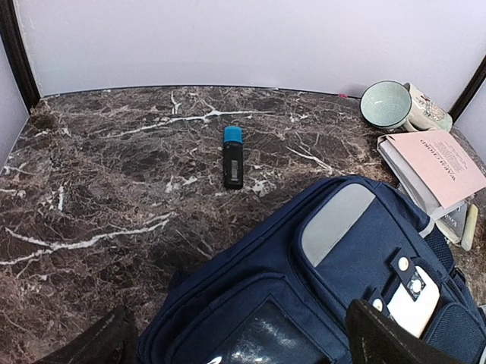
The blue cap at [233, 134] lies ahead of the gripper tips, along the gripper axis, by 310mm.
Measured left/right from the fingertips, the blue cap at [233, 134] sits 9mm to the left.
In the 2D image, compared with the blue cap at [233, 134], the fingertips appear lower.
